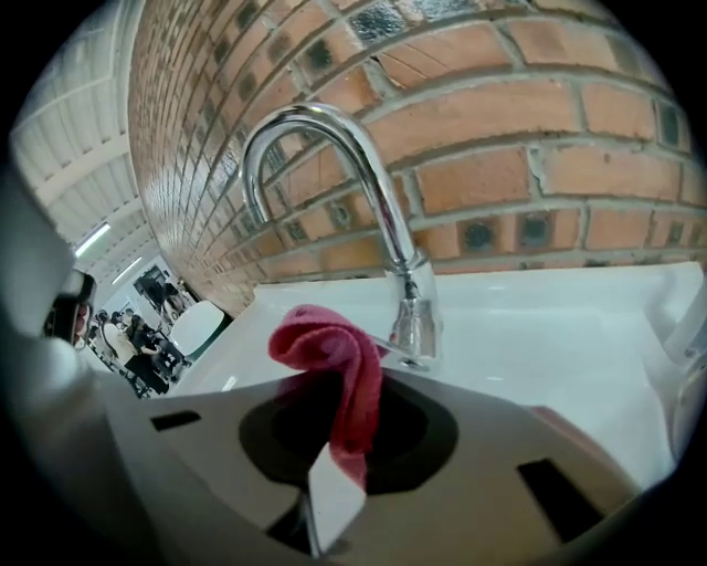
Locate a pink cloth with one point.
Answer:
(331, 356)

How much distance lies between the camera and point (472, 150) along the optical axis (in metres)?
0.11

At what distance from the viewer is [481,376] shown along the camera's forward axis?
0.13m

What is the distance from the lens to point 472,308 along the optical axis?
0.579 feet

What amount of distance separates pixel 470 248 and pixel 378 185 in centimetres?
13.7

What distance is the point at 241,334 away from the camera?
38.8cm

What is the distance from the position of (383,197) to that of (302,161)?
0.15 meters

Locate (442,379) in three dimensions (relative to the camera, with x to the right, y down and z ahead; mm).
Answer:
(98, 108, 153)

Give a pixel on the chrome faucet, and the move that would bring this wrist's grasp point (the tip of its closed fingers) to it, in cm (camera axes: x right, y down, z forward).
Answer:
(372,194), offset (2.2, -11.5, 0.3)

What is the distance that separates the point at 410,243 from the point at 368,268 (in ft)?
0.43

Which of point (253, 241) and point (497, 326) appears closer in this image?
point (497, 326)

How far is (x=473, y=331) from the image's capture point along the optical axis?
0.16 meters

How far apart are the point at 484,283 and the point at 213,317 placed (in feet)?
6.88

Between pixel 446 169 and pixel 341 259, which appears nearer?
pixel 446 169

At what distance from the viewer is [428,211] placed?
0.545ft

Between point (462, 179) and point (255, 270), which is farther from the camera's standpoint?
point (255, 270)

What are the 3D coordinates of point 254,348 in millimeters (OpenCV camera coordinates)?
(-224, 156, 335)

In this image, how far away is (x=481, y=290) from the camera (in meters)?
0.17

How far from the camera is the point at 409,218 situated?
0.593 ft
